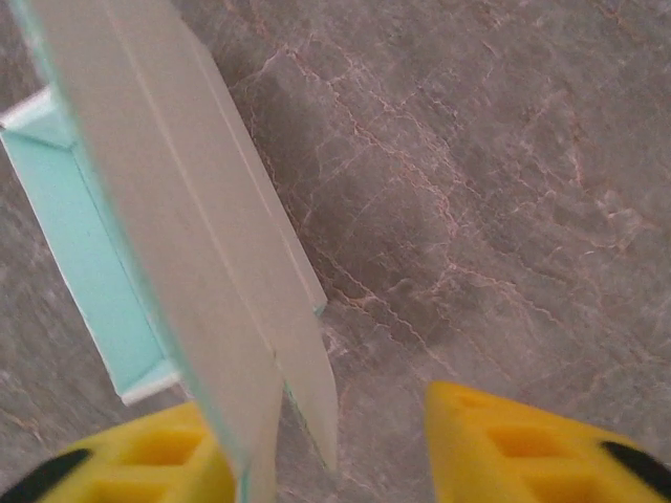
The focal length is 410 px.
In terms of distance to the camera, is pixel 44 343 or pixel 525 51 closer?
pixel 525 51

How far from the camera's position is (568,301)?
20.0 cm

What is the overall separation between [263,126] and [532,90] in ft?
0.452

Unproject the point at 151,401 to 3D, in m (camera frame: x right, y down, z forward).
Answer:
(-0.109, 0.089, 0.235)

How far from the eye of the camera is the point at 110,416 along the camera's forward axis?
23.9 cm

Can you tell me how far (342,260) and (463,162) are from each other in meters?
0.079

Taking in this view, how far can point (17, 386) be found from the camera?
0.248 meters

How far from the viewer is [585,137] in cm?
19.7

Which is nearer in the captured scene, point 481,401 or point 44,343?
point 481,401

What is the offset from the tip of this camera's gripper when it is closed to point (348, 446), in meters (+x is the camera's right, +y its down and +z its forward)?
(0.004, 0.071, 0.125)

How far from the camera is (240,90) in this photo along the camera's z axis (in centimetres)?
22.2

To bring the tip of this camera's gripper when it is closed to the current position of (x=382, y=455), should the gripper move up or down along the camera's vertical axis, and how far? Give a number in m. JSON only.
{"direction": "down", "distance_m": 0.075}

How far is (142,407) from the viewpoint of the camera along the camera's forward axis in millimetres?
236

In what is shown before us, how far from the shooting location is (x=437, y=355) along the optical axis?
21.0cm

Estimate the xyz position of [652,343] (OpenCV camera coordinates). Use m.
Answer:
(0.150, 0.046, 0.195)

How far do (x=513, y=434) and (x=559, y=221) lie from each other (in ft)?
0.515

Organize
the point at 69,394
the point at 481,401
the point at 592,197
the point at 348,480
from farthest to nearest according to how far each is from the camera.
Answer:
the point at 69,394 → the point at 348,480 → the point at 592,197 → the point at 481,401

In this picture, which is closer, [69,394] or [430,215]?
[430,215]

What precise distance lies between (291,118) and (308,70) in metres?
0.027

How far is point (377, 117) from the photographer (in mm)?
212

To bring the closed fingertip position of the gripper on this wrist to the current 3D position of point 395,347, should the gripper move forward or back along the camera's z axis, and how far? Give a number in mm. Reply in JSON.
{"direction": "forward", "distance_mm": 120}

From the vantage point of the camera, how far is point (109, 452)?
64 mm

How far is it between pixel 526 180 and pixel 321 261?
0.111 m

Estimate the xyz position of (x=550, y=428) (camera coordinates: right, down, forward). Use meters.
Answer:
(0.036, 0.031, 0.070)

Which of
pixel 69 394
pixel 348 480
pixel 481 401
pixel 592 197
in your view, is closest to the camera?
pixel 481 401

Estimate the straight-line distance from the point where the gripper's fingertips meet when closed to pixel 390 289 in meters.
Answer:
0.123

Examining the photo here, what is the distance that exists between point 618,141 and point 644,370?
0.111m
